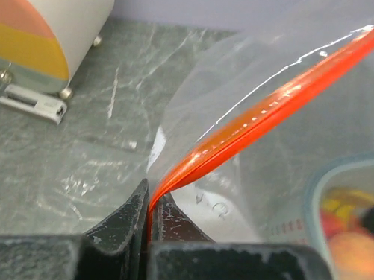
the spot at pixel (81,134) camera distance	19 in.
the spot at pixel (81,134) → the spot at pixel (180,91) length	8 in.
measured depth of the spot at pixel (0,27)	14 in.
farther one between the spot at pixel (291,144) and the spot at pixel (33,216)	The spot at pixel (291,144).
